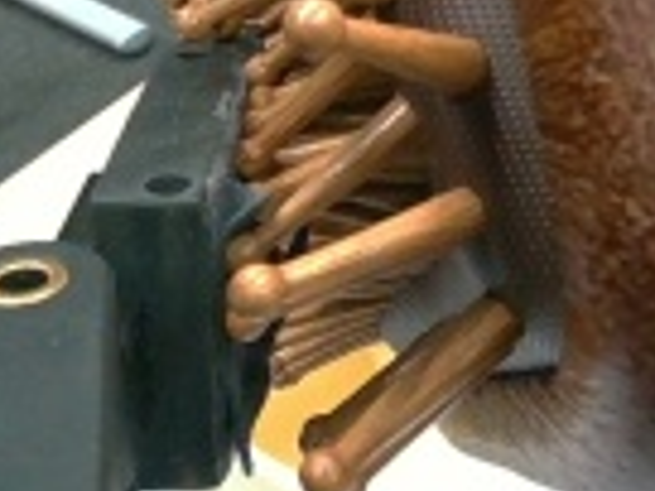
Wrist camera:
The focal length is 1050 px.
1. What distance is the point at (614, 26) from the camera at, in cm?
It's roughly 6.6 cm from the lens.
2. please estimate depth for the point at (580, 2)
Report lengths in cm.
Looks like 6.7 cm.
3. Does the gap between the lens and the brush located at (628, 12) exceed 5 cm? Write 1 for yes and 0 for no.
1
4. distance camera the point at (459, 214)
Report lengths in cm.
The camera is 8.7 cm from the point at (459, 214).
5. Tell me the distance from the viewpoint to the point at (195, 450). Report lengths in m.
Maybe 0.089 m.
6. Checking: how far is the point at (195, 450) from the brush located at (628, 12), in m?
Just about 0.050 m.
